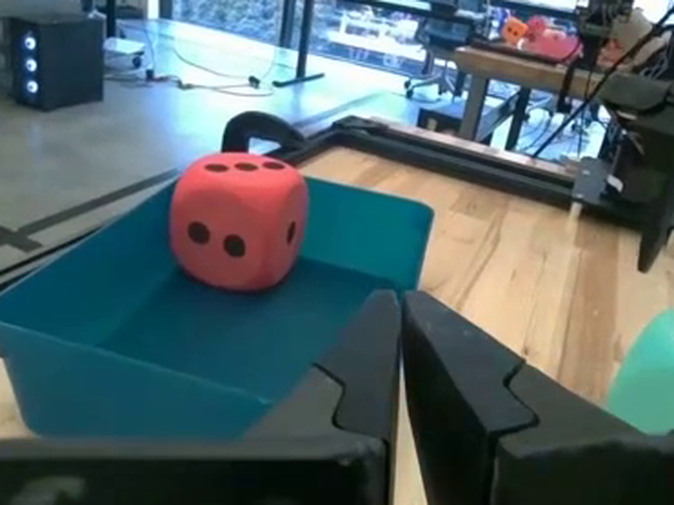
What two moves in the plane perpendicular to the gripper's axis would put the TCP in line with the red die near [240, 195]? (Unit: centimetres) left by 8.4, down by 6.9
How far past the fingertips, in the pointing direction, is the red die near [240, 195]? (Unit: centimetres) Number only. 27.5
